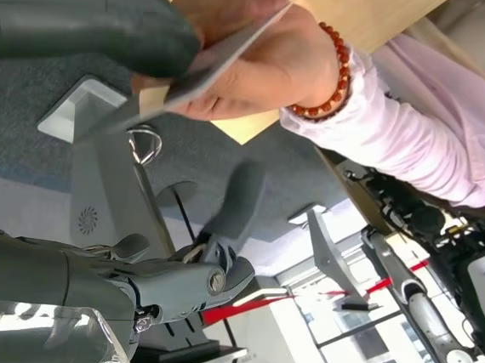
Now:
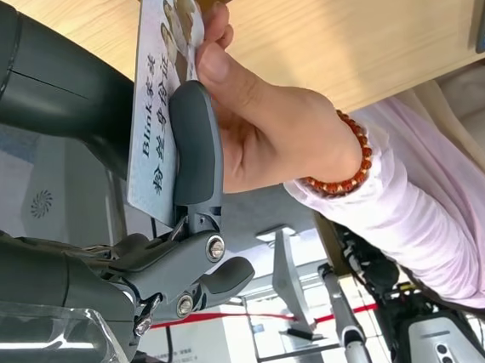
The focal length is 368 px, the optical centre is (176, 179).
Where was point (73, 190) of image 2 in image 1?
[114, 201]
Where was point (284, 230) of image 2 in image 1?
[315, 209]
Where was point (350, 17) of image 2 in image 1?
out of view
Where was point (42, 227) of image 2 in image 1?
[94, 241]
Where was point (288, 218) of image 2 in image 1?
[316, 195]
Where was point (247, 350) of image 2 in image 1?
[304, 338]
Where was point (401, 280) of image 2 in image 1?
[447, 224]
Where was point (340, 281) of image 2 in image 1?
[388, 241]
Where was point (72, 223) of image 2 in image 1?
[121, 231]
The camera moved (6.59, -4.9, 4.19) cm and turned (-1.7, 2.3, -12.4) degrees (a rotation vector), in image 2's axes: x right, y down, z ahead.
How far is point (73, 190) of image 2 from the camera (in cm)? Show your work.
In image 1: (114, 201)
Lens distortion: small
Without the rotation = (114, 201) rotated by (1.7, -2.3, 12.4) degrees = (97, 175)
Parallax in x = 97 - 73 = 24 px
Pixels from centre = 97 - 176 = -79 px
Depth = (focal length * move right - pixels from centre * move ahead) / parallax = (368 * 6.59 - (-79) * 4.19) / 24 = (2425.12 - (-331.01)) / 24 = 2756.13 / 24 = 114.8 cm
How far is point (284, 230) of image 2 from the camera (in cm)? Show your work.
In image 1: (315, 209)
Lens distortion: small
Without the rotation = (315, 209) rotated by (1.7, -2.3, 12.4) degrees = (290, 225)
Parallax in x = 290 - 284 = 6 px, too small to triangulate
Depth ≈ 344.7 cm
